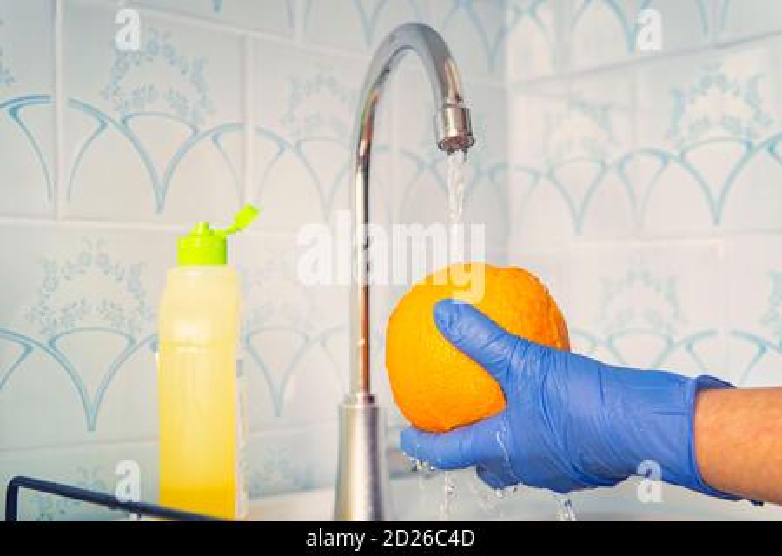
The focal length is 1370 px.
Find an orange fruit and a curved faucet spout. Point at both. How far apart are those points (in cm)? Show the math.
Orange fruit: at (447, 369), depth ≈ 83.6 cm
Curved faucet spout: at (360, 398), depth ≈ 83.3 cm
Difference across the image ≈ 5.6 cm
Depth difference = 83.6 - 83.3 = 0.3 cm
Total distance = √(difference across the image² + depth difference²) = √(5.6² + 0.3²) = 5.6 cm
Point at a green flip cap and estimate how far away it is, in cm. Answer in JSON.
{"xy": [212, 240], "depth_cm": 85.0}
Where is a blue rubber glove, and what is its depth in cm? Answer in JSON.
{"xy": [565, 416], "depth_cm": 84.1}
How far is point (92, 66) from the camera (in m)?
0.930
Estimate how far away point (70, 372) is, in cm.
91.3
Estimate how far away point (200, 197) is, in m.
0.984
